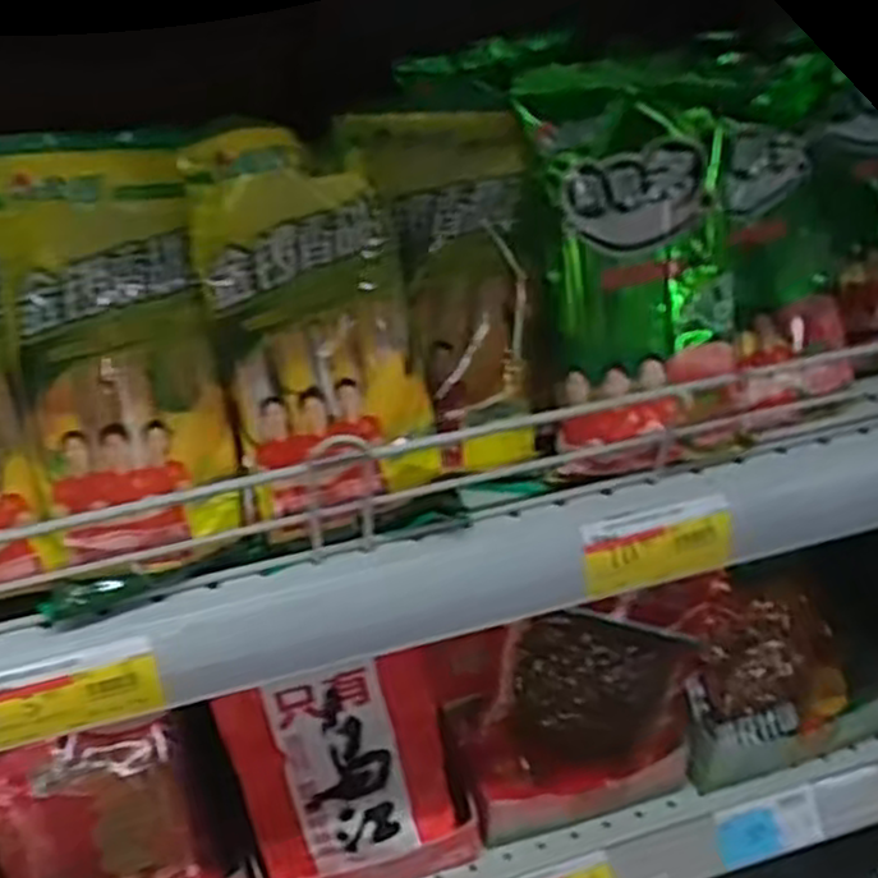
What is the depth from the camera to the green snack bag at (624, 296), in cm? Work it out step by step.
Edge pixels: (608, 60), (660, 459)
Real size across the line of sight ≈ 19.6 cm
Apparent size = √((660 - 608)² + (459 - 60)²) = 402 px
Focal length ≈ 1000 px
Distance from the camera = focal length × real size / apparent size = 1000 × 19.6 / 402 = 48.8 cm
